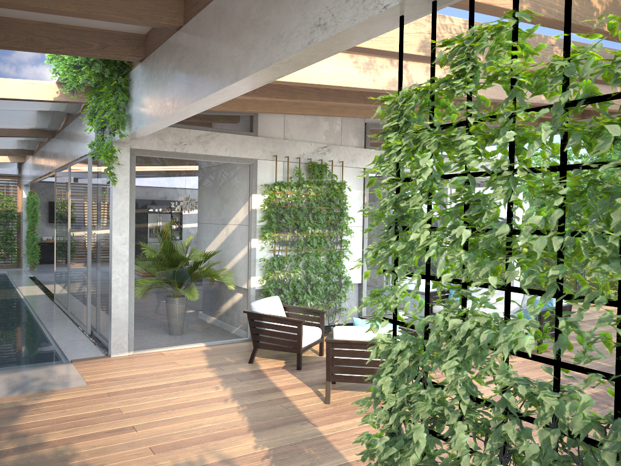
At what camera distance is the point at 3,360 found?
22.6ft

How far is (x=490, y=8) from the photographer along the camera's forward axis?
11.6 feet

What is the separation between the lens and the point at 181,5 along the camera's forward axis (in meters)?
4.59

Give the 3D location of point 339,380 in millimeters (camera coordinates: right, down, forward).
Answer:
(288, 1445, 5263)

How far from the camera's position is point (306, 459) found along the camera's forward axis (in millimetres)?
4003

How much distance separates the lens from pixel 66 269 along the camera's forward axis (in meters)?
9.90

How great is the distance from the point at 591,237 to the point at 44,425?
4561mm

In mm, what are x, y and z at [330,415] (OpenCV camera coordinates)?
(180, 1668, 4905)

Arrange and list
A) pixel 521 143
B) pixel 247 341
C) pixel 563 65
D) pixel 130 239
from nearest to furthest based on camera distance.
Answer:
pixel 563 65 → pixel 521 143 → pixel 130 239 → pixel 247 341

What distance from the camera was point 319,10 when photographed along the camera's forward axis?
9.16 ft

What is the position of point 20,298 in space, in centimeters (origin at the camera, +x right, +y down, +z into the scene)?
(-646, 145, 1200)

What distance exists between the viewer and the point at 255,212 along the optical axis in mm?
7839

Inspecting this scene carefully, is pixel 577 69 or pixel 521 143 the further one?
pixel 521 143

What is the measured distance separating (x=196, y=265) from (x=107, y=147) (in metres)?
1.98

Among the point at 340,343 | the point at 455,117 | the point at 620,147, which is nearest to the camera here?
the point at 455,117

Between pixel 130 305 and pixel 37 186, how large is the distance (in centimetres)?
1536

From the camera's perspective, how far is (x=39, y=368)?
626cm

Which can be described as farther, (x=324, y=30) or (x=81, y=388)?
(x=81, y=388)

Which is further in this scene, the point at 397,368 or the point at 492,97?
the point at 492,97

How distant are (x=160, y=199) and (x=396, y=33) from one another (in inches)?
156

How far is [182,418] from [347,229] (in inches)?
176

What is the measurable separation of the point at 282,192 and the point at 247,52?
4.47 metres

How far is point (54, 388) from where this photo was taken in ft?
18.3
